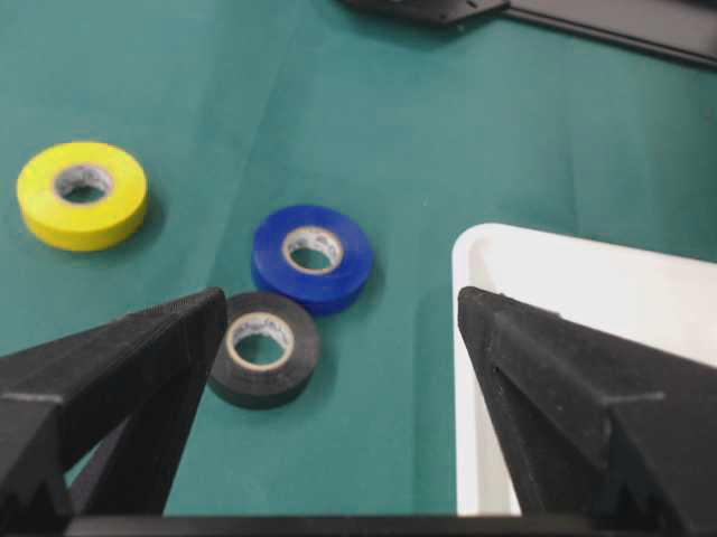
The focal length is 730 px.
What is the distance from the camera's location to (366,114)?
55.7 cm

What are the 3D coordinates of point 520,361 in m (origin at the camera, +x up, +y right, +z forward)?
(-0.013, 0.026, 0.117)

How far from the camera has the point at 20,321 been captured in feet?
1.286

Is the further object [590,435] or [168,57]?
[168,57]

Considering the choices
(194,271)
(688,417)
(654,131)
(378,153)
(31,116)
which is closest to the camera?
(688,417)

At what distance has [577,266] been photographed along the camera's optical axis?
1.505 feet

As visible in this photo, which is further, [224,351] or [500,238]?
[500,238]

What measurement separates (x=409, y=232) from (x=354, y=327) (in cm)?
9.1

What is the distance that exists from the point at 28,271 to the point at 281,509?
197 mm

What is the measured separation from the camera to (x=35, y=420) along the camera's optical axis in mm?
83

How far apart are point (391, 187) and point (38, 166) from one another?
23.0 centimetres

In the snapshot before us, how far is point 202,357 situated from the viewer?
139 mm

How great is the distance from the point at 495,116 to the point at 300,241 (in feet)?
0.741

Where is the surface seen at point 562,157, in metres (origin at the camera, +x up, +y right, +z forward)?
(0.096, 0.163, 0.575)

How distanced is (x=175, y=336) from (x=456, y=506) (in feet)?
0.958

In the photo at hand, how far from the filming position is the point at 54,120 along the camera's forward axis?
0.486 meters

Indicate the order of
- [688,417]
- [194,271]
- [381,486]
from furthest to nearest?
[194,271], [381,486], [688,417]

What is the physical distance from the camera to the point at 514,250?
0.450 m

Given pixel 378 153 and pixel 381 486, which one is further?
pixel 378 153

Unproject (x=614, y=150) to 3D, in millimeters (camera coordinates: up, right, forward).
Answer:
(105, 211, 594)

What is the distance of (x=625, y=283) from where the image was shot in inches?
18.43

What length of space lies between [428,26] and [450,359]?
0.346 metres

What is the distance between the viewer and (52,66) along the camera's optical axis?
1.693ft
